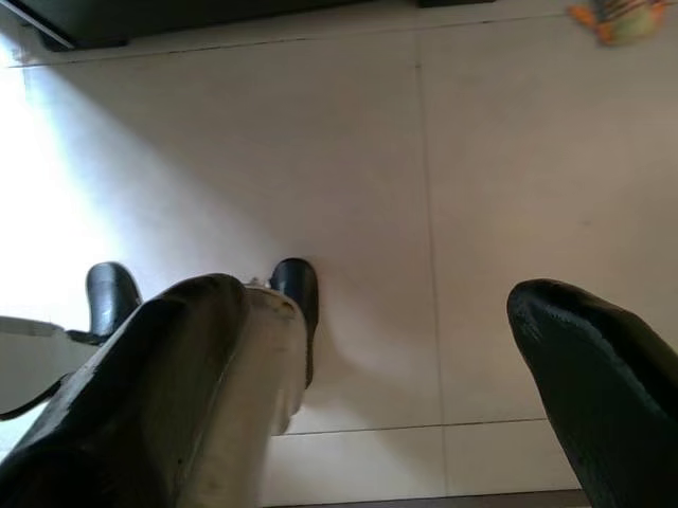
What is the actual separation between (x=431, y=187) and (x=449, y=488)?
46.8cm

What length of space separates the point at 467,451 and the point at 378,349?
21.4 cm

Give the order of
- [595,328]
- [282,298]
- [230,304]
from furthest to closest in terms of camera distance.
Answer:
[282,298] → [230,304] → [595,328]

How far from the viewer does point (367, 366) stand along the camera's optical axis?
0.653 meters

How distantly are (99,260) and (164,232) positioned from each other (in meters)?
0.111

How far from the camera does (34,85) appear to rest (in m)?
0.651

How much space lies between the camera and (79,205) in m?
0.652

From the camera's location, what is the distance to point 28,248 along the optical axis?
65.5cm

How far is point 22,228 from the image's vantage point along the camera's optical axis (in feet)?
2.150

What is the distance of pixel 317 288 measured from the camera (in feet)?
2.127

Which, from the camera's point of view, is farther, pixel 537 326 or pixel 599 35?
pixel 599 35

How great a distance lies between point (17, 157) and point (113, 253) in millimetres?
210

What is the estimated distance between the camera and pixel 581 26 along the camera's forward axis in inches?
24.80

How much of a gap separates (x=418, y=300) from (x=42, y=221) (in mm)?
588

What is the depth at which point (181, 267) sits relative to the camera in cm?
64.9

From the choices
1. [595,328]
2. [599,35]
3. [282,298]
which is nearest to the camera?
[595,328]

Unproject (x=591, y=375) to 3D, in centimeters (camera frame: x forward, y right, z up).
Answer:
(7.1, 4.2, -2.1)

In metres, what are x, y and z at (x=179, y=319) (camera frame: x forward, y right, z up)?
(0.072, -0.027, -0.012)

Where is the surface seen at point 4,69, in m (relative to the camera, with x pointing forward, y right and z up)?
(0.652, -0.511, 0.274)

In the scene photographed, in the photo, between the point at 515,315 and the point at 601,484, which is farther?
the point at 515,315

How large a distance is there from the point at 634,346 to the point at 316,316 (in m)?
0.593

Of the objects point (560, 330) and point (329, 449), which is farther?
point (329, 449)

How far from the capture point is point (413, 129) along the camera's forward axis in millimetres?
636
